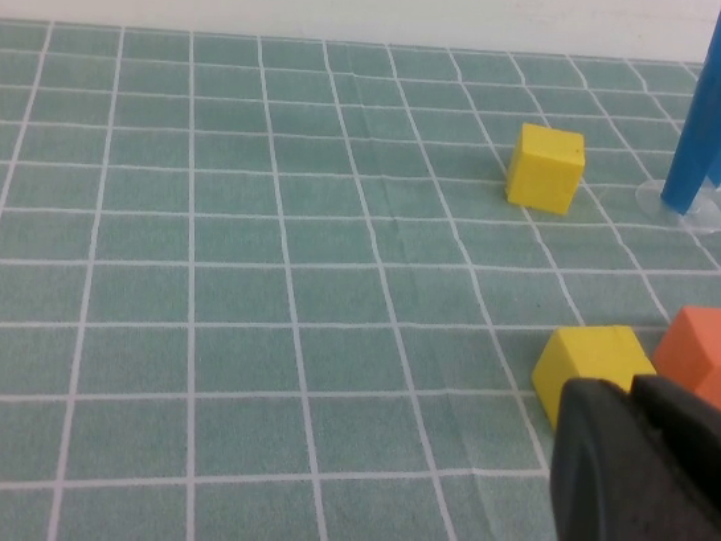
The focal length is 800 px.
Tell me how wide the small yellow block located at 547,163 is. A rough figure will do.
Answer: 0.04 m
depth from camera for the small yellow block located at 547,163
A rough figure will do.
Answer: 0.46 m
